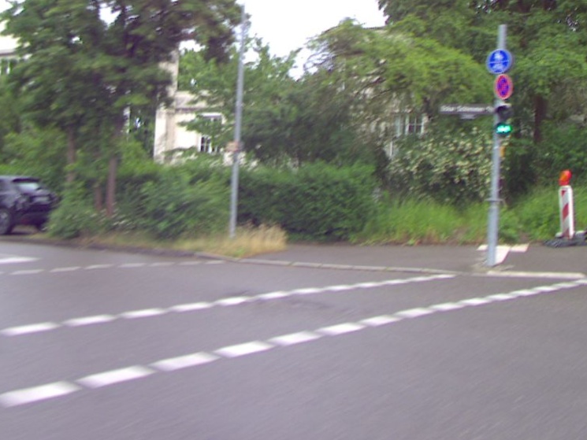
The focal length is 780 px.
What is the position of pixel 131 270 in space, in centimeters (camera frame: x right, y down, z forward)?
(-243, 74, 1163)

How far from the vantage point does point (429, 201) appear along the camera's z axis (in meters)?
20.5

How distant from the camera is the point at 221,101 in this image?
24860 millimetres

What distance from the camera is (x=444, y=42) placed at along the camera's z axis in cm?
2217

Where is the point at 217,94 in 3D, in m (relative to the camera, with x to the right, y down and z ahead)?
(-2.53, -3.96, 25.54)

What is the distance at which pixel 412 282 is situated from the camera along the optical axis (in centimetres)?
1149

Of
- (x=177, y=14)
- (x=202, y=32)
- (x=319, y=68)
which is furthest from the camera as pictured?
(x=319, y=68)

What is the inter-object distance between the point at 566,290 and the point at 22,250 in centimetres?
942

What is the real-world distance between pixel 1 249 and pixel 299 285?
286 inches

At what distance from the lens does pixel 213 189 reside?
65.8 ft

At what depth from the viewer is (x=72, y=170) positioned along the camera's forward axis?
22.6 meters

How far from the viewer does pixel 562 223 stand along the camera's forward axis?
1746cm

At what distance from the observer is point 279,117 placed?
20501mm

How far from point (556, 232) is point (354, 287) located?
8.34 m

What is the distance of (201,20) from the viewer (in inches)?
619

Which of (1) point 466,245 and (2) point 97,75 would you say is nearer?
(1) point 466,245

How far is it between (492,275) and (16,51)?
13.2 m

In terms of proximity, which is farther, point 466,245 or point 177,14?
point 177,14

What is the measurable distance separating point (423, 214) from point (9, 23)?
10.7 meters

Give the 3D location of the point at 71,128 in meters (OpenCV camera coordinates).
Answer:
(-5.40, -2.12, 18.41)

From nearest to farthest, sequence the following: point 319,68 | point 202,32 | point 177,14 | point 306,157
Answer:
point 202,32 < point 177,14 < point 319,68 < point 306,157

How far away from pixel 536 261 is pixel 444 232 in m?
3.46

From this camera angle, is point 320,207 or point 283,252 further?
point 320,207
